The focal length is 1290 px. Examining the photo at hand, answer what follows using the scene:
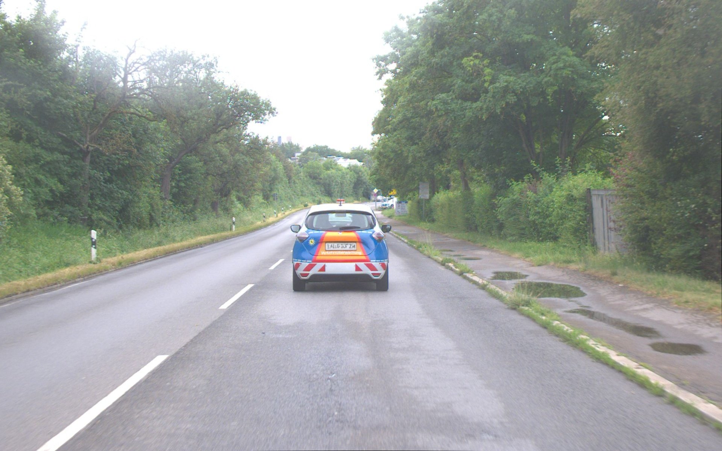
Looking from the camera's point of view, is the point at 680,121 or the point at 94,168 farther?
the point at 94,168

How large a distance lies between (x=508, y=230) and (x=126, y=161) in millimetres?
15666

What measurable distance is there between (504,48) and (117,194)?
656 inches

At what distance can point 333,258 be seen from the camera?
21660 mm

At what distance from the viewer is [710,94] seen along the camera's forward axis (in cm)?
2033

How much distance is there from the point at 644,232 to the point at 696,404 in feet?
51.4

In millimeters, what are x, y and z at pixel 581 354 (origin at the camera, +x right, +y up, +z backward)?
(2407, -1437, -13928)

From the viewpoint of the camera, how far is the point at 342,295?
22658 millimetres

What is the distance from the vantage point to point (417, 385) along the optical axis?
1136cm

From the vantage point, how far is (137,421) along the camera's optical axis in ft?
30.8

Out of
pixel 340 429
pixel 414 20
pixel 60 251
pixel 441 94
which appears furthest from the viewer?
pixel 414 20

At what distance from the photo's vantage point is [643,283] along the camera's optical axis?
22325 millimetres

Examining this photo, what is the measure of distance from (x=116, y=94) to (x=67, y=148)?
2.77m

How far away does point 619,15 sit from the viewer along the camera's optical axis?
2407cm

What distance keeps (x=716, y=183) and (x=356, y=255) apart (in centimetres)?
622

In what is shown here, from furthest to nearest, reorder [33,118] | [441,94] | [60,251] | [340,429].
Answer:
[441,94] > [33,118] > [60,251] > [340,429]

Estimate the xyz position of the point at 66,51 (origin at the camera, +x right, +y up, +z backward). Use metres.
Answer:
(-11.15, 6.44, -49.26)

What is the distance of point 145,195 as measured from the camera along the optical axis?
199 feet

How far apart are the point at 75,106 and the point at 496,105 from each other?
630 inches

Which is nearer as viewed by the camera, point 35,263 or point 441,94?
point 35,263

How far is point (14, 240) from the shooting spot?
38580mm

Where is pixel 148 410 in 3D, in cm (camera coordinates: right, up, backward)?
(-161, -145, -989)

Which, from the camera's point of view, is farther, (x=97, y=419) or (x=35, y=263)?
(x=35, y=263)
